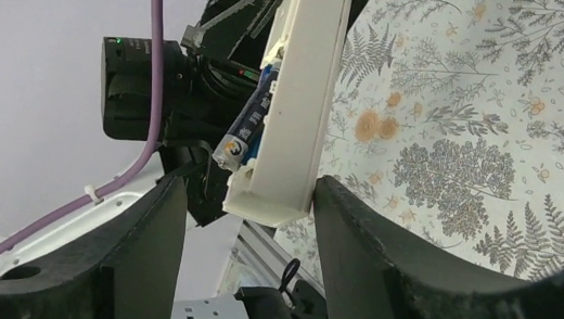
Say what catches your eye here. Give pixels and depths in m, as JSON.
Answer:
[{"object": "blue battery", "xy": [250, 123], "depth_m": 0.161}, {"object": "remote control", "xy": [307, 48], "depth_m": 0.165}]

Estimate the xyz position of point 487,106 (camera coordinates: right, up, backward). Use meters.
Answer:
(0.215, 0.056, -0.504)

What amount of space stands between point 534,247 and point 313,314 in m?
0.29

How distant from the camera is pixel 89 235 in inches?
3.78

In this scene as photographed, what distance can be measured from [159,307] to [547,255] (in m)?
0.41

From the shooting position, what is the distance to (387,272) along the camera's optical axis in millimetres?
76

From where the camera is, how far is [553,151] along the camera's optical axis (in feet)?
1.44

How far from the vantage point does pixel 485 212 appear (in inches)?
19.00

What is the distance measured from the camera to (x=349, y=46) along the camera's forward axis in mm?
721

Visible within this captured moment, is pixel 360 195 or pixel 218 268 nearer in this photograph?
pixel 360 195

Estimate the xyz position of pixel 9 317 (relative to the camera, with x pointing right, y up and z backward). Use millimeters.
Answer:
(-27, -15, -45)

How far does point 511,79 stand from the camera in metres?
0.49

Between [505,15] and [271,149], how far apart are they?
45.8 centimetres

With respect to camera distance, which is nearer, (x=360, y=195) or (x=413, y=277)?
(x=413, y=277)

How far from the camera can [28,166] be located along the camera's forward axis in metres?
0.66

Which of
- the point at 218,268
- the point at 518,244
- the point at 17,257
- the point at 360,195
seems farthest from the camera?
the point at 218,268

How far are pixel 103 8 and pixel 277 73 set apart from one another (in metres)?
0.57

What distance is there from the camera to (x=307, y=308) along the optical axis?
2.129 feet
